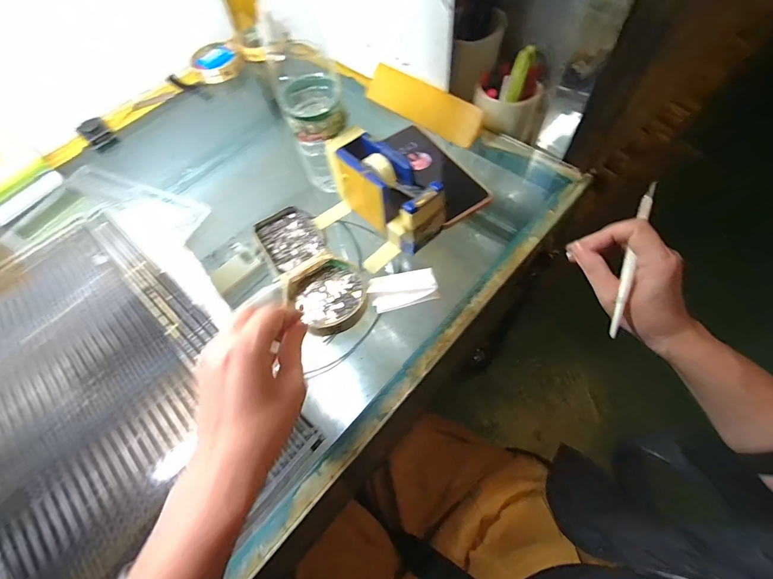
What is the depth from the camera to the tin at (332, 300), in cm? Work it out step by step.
Edges: (303, 322), (366, 276)
Physical size across the line of sight ≈ 8.1 cm
Size in the image = √((366 - 303)² + (322 - 276)²) = 78 px
Focal length ≈ 360 px
Distance from the camera = focal length · physical size / size in the image = 360 · 8.1 / 78 = 37.4 cm
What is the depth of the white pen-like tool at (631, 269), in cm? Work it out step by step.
Edges: (649, 185), (611, 338)
Physical size across the line of sight ≈ 14.2 cm
Size in the image = √((649 - 611)² + (338 - 185)²) = 158 px
Distance from the camera = focal length · physical size / size in the image = 360 · 14.2 / 158 = 32.4 cm
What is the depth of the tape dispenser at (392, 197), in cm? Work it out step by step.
Edges: (328, 141), (440, 231)
Physical size across the line of sight ≈ 15.3 cm
Size in the image = √((440 - 328)² + (231 - 141)²) = 144 px
Distance from the camera = focal length · physical size / size in the image = 360 · 15.3 / 144 = 38.2 cm
